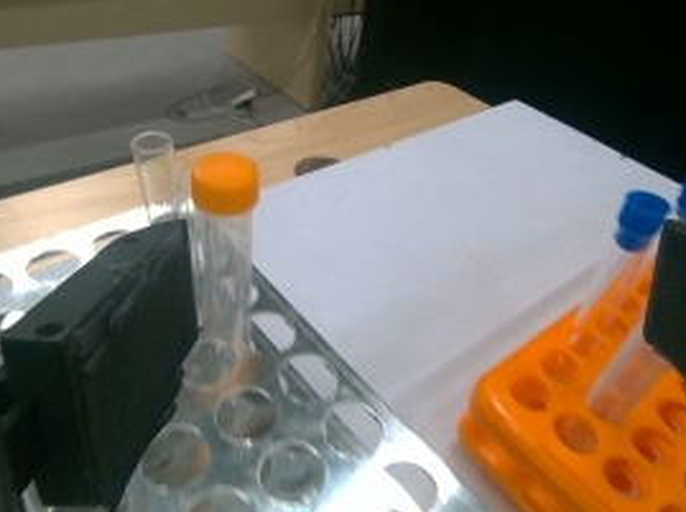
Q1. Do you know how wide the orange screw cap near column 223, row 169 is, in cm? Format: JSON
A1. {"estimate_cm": 2.0}

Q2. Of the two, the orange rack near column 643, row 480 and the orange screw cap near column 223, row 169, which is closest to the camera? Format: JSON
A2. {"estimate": "orange screw cap"}

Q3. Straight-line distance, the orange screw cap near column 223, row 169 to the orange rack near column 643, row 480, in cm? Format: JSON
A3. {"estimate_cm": 18.6}

